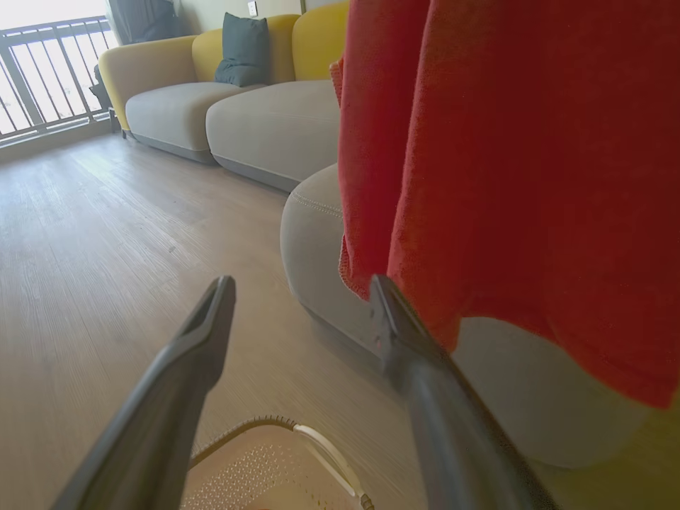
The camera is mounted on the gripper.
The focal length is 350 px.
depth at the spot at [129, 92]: 2.31m
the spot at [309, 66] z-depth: 1.70m
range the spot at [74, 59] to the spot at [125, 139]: 0.92m
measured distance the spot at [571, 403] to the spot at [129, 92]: 2.91m
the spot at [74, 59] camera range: 2.73m
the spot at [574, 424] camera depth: 0.38m
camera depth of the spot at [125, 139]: 2.68m
